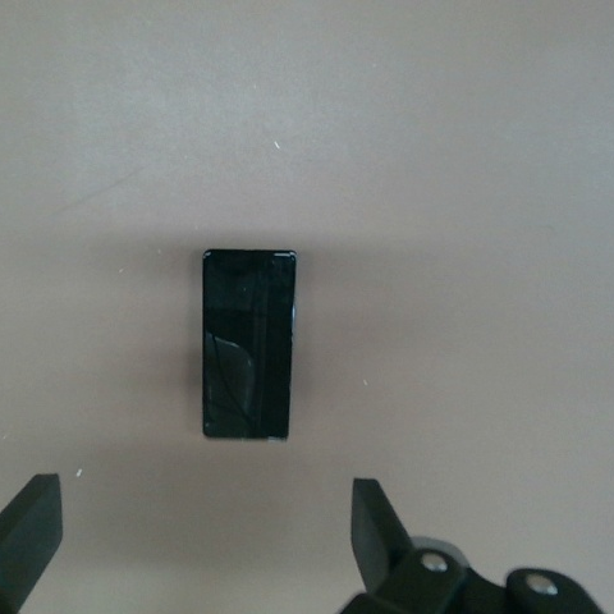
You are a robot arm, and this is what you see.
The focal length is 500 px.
The gripper's remaining advance to be level with the phone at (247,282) is 217 mm.
For the arm to point straight at the phone, its up/down shift in the gripper's own frame is 55 mm up.
The lateral correction needed for the phone is to the right.
